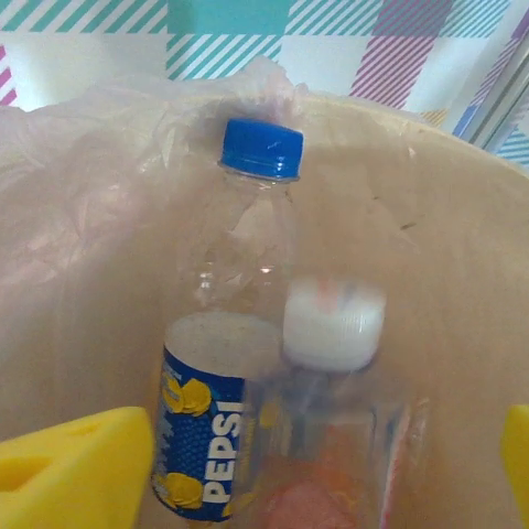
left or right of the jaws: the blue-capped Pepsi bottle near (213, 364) left
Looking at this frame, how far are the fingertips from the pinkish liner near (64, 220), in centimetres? 9.9 cm
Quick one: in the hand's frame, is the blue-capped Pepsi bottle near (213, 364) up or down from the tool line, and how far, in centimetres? 3.9 cm down
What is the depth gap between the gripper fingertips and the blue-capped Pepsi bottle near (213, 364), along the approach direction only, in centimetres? 7.1 cm
